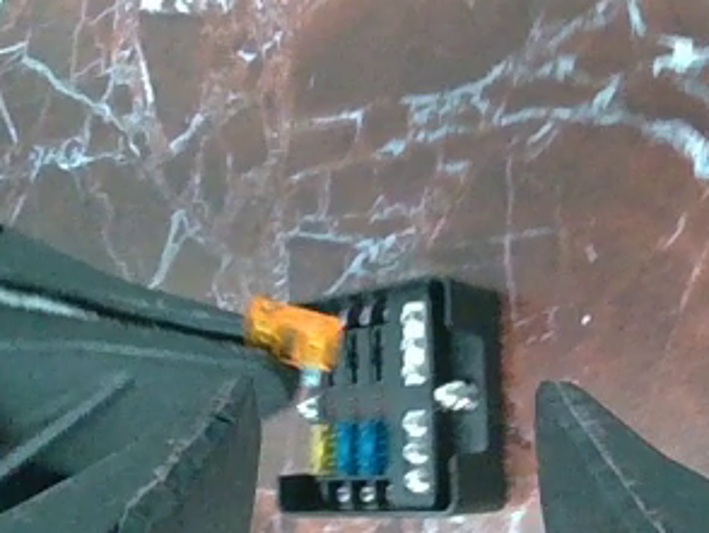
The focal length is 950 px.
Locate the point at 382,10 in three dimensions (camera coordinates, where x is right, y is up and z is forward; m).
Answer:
(0.013, 0.113, 0.422)

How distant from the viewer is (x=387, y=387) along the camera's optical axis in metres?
0.35

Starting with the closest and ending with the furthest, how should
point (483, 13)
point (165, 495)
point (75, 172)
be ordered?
point (165, 495) < point (483, 13) < point (75, 172)

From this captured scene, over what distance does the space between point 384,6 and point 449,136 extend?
78 millimetres

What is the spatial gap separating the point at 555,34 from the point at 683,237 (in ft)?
0.32

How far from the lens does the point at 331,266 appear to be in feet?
1.37

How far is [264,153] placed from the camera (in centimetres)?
46.1

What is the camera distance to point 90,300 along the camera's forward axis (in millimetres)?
201

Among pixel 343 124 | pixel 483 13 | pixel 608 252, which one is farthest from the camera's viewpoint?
pixel 343 124

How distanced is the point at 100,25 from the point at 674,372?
0.43 metres

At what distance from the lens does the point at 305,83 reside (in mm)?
450

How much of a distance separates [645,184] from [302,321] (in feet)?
0.58

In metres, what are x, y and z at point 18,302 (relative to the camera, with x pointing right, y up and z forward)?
(-0.071, -0.008, 0.203)

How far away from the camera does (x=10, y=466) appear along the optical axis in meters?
0.20

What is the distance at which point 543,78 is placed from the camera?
35.7cm

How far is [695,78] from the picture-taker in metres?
0.32

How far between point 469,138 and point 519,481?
13.5 cm

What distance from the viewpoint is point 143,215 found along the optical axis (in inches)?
20.53

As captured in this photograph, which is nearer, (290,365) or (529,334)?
(290,365)

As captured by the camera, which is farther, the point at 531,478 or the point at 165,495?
the point at 531,478

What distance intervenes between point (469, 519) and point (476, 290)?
3.34 inches

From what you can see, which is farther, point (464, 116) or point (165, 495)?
point (464, 116)

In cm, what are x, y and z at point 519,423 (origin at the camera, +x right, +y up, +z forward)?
(6.0, -5.7, 34.0)
